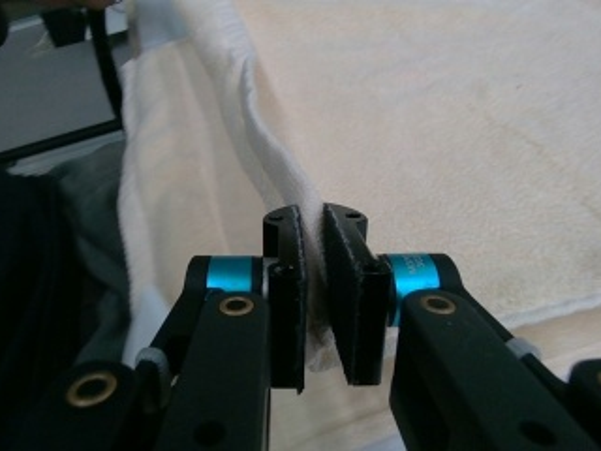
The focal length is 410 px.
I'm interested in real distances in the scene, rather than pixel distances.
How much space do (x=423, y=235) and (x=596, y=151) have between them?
4.45 inches

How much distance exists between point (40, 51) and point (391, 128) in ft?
7.390

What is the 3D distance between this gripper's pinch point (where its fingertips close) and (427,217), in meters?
0.107

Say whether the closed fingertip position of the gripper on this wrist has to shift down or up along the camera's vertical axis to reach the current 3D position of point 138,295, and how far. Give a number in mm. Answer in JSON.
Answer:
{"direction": "down", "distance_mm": 27}

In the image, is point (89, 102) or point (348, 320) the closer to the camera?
point (348, 320)

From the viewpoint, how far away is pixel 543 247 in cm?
19.2

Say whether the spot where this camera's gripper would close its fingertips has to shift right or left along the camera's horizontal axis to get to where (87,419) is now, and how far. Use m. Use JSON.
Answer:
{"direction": "left", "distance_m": 0.026}

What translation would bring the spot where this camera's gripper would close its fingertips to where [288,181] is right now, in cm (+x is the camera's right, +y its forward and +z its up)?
(-0.4, 3.1, 2.2)

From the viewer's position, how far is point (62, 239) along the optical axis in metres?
0.290

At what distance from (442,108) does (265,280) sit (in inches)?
8.09

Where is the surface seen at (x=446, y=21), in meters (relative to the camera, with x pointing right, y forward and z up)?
(0.104, 0.302, 0.147)

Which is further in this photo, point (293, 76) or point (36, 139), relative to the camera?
point (36, 139)

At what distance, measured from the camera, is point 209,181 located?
224mm

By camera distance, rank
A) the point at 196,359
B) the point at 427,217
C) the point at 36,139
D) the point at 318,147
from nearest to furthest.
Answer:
1. the point at 196,359
2. the point at 427,217
3. the point at 318,147
4. the point at 36,139

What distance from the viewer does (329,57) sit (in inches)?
10.94

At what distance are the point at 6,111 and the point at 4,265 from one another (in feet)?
5.560

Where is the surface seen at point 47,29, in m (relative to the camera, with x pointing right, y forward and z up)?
(-1.260, 1.928, 0.981)

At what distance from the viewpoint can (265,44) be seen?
0.284 metres

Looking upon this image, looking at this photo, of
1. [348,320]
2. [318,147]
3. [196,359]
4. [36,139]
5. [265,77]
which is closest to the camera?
[196,359]

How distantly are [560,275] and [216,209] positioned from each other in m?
0.160

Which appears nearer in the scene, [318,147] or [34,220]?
[318,147]

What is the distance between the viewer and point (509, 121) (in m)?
0.242

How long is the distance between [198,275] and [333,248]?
3.4 cm

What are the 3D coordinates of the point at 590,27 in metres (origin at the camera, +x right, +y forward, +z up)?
(0.196, 0.291, 0.134)

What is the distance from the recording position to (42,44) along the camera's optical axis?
193.4 cm

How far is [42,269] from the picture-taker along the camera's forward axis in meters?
0.263

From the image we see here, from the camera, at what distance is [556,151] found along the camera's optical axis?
0.228 meters
